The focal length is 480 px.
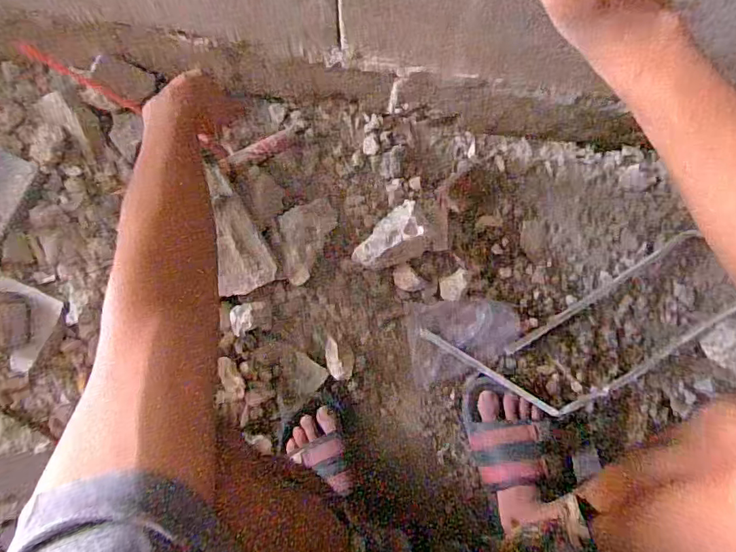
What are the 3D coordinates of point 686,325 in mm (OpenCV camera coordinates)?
(435, 67, 654)

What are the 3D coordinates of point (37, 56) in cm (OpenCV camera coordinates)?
(-42.9, -28.4, 61.9)

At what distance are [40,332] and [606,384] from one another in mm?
743

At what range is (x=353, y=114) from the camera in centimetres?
68.7

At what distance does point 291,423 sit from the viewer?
2.118 ft

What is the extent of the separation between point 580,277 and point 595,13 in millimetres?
439

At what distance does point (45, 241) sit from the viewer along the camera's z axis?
62.7 centimetres

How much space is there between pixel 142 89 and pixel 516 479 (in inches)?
27.80

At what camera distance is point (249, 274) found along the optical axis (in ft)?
1.992

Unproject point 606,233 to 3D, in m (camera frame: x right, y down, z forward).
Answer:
(0.339, -0.060, 0.679)

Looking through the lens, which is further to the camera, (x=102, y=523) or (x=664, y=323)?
(x=664, y=323)

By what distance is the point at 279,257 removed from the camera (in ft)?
2.013

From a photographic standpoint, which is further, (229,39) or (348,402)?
(348,402)

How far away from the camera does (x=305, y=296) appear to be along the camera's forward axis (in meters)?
0.659

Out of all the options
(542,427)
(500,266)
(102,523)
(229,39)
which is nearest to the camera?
(102,523)

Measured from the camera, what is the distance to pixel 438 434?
2.157ft

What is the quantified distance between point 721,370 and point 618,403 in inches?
5.44

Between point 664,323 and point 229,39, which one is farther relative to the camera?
point 664,323

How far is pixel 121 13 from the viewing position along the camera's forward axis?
1.717 ft

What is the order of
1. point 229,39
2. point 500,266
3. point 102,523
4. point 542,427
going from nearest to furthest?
point 102,523 < point 229,39 < point 542,427 < point 500,266

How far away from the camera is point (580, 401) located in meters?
0.644

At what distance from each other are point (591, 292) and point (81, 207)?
710 millimetres

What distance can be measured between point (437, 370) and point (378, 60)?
0.405 meters
